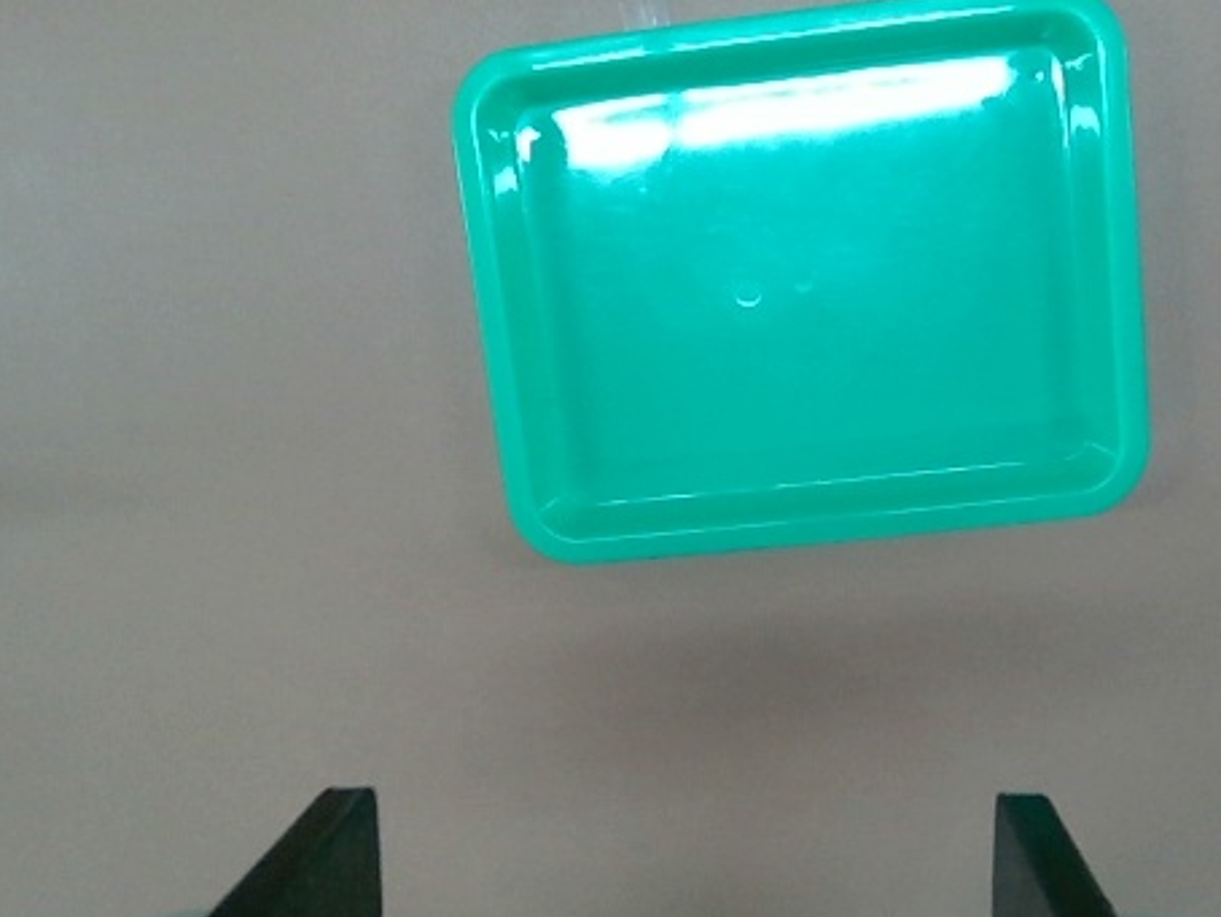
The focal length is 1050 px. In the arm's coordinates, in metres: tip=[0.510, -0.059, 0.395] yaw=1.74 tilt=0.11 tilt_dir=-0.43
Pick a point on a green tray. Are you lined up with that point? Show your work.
Green tray: pixel (805, 262)
Where the gripper would land: (782, 403)
Gap right in the picture ≈ 0.013 m
Gap up in the picture ≈ 0.075 m
Picture right, in the arm's axes = (cos(yaw), sin(yaw)) = (cos(1.74), sin(1.74)) = (-0.168, 0.986)
Picture up, in the arm's axes = (-sin(yaw), cos(yaw)) = (-0.986, -0.168)
Move = gap right * picture right + gap up * picture up = 0.013 * (-0.168, 0.986) + 0.075 * (-0.986, -0.168) = (-0.076, 0.000) m
Target = tip + move = (0.510, -0.059) + (-0.076, 0.000) = (0.434, -0.059) m
Length of the move = sqrt((-0.076)^2 + 0.000^2) = 0.076 m
Lined up (within 0.02 m)? 0.076 >= 0.02, so no
